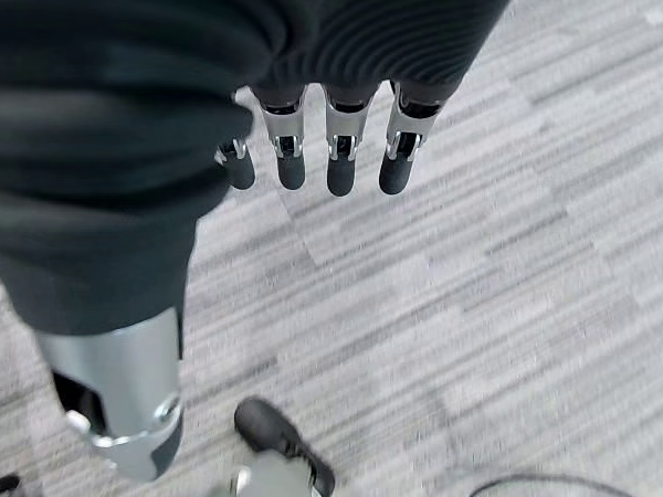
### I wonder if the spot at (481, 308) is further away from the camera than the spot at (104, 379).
yes

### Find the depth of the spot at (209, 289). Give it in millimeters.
From the viewpoint of this photo, the spot at (209, 289) is 622 mm away.

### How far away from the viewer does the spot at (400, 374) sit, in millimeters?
The photo places the spot at (400, 374) at a depth of 568 mm.

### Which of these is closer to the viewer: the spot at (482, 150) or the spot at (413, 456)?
When the spot at (482, 150) and the spot at (413, 456) are compared by distance to the camera, the closer is the spot at (413, 456).

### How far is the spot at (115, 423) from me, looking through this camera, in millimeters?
Along the camera's viewing axis, the spot at (115, 423) is 67 mm out.

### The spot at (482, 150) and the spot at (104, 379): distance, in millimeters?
The distance of the spot at (482, 150) from the spot at (104, 379) is about 760 mm.

